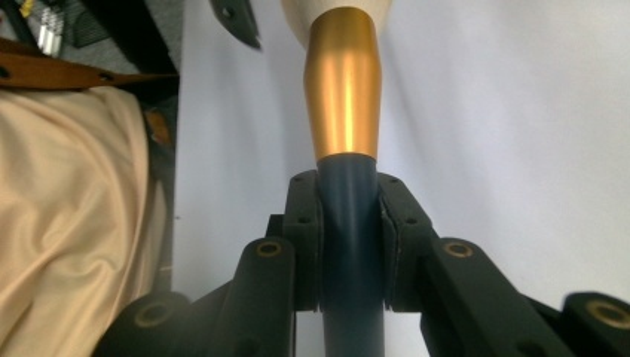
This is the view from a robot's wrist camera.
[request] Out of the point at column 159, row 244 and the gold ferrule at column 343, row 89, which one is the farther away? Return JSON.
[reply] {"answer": "point at column 159, row 244"}
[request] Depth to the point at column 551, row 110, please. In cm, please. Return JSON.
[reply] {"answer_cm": 17.6}
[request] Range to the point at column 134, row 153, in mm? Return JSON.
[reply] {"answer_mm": 284}
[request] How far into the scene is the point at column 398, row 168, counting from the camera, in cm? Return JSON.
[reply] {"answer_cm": 17.9}
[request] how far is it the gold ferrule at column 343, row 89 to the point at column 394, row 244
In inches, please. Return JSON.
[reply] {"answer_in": 1.5}
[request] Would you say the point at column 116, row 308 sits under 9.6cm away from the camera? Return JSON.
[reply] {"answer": false}
